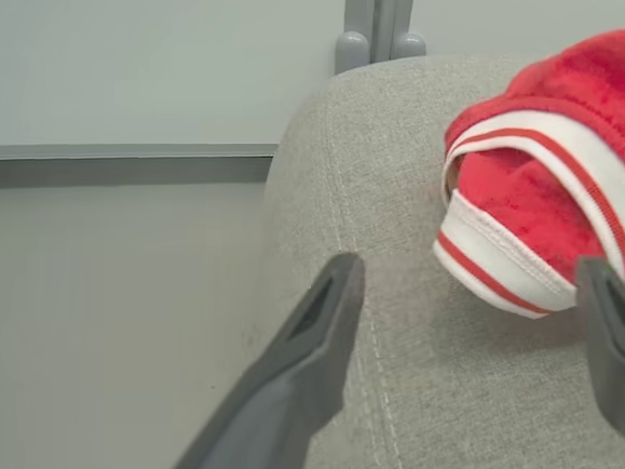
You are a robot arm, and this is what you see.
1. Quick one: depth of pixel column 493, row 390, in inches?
~7.3 in
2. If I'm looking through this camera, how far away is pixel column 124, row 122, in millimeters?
~686 mm
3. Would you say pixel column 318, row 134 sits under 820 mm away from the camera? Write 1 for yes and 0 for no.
1
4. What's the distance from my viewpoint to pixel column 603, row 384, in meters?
~0.081 m
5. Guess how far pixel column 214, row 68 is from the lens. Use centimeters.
~64.2 cm
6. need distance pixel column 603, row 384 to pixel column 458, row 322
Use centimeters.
~12.9 cm
